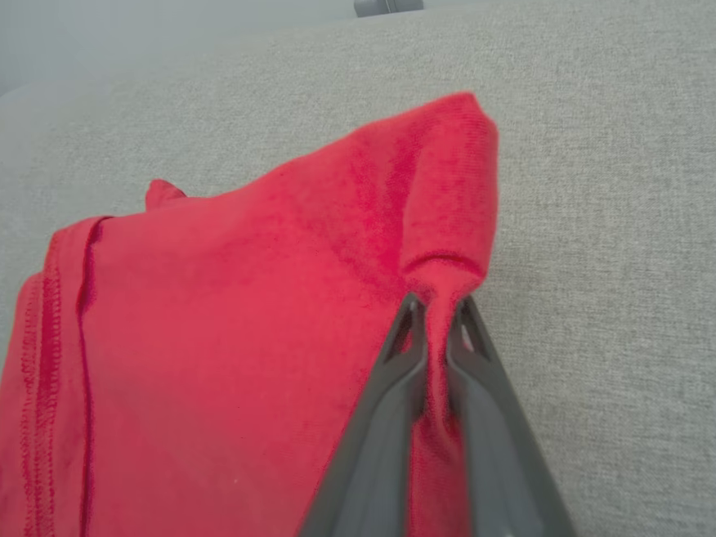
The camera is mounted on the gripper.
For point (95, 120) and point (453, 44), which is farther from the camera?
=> point (95, 120)
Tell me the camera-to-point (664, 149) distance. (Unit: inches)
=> 6.7 inches
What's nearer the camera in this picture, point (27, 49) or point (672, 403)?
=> point (672, 403)
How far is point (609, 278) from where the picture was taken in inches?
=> 6.0 inches
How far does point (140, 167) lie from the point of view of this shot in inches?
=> 12.1 inches
